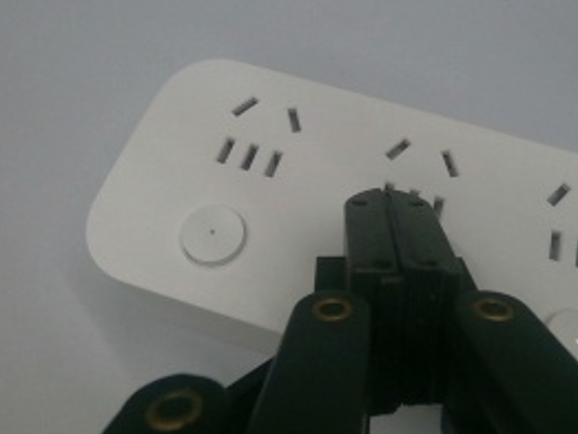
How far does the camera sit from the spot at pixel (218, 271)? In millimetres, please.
111 mm
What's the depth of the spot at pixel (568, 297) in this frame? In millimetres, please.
104 mm
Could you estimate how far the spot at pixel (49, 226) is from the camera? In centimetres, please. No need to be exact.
15 cm
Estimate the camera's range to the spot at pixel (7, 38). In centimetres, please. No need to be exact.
18 cm
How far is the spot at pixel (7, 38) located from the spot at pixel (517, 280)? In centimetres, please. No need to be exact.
19 cm
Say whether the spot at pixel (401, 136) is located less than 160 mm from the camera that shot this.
Yes
